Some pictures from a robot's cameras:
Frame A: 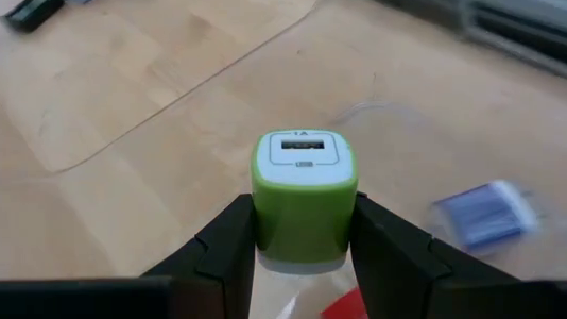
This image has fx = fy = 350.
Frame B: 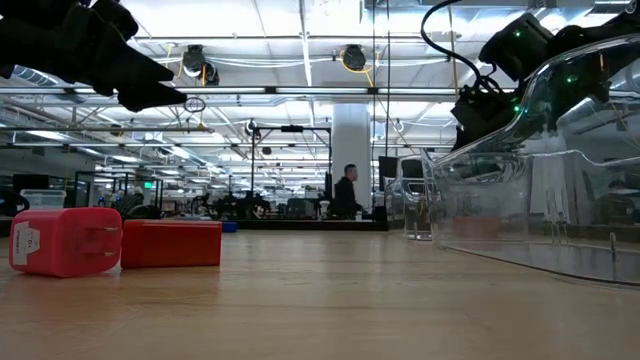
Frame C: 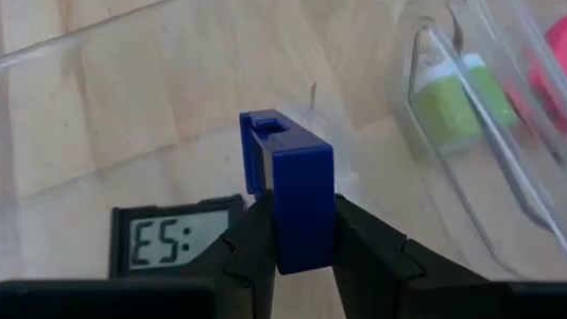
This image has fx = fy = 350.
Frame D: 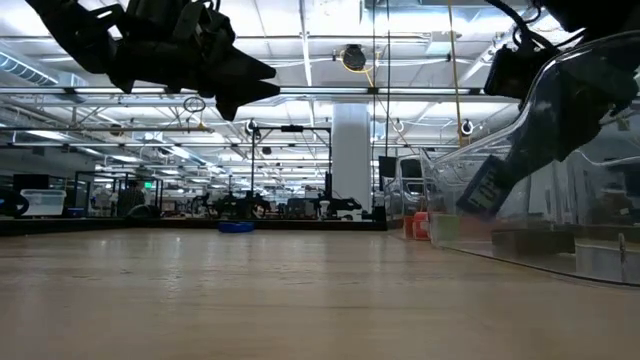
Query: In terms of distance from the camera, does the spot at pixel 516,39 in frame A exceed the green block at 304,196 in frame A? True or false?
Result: True
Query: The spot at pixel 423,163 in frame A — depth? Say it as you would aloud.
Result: Twenty-two centimetres
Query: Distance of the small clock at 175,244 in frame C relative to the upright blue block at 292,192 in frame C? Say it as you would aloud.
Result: Nine centimetres
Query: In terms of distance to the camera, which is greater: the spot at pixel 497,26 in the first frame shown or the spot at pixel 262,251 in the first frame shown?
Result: The spot at pixel 497,26 in the first frame shown
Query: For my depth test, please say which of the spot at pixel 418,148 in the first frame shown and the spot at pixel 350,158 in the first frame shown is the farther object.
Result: The spot at pixel 418,148 in the first frame shown
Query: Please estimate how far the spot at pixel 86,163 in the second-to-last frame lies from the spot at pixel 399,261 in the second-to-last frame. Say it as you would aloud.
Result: Eighteen centimetres
